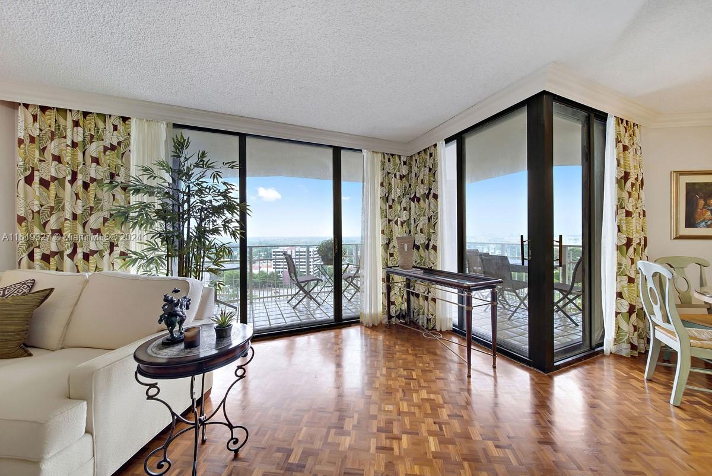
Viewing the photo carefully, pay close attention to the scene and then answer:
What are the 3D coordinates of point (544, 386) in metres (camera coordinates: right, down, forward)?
(1.48, 1.16, 2.15)

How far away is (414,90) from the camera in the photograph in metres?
2.50

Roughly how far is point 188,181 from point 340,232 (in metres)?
1.82

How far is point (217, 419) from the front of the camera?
5.92 ft

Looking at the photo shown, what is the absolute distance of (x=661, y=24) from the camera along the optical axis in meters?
1.75

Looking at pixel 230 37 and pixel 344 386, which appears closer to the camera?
pixel 230 37

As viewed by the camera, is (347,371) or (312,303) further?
(312,303)

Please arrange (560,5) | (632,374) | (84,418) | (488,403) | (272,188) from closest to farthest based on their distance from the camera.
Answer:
1. (84,418)
2. (560,5)
3. (488,403)
4. (632,374)
5. (272,188)

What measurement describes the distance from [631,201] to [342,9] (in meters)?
3.24

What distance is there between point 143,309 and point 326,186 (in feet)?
7.96

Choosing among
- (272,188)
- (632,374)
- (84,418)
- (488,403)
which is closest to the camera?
(84,418)

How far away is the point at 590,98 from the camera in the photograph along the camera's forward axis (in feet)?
8.29

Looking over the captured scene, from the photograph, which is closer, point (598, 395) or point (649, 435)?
point (649, 435)

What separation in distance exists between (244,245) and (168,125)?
1.43 m

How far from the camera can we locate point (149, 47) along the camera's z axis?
192cm

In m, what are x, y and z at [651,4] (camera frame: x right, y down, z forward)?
(1.72, -1.36, 1.59)

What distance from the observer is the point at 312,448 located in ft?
5.06

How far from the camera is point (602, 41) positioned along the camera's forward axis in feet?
6.20

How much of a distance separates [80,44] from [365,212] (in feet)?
9.44

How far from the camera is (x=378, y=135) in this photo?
3605 millimetres

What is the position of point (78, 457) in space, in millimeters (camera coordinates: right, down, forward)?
(-1194, 943, 1181)

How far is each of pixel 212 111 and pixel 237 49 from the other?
117cm

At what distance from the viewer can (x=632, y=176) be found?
280 cm
